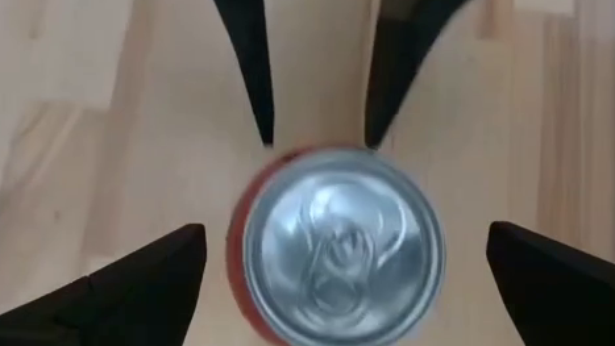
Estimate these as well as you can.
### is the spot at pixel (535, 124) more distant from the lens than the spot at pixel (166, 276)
yes

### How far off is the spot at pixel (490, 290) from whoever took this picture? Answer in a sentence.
Looking through the camera, the spot at pixel (490, 290) is about 9.4 inches away.

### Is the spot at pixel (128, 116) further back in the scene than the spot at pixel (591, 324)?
yes

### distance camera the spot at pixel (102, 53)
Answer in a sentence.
The depth of the spot at pixel (102, 53) is 9.4 inches.

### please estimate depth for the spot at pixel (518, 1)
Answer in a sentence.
In camera coordinates, the spot at pixel (518, 1) has a depth of 10.6 inches.

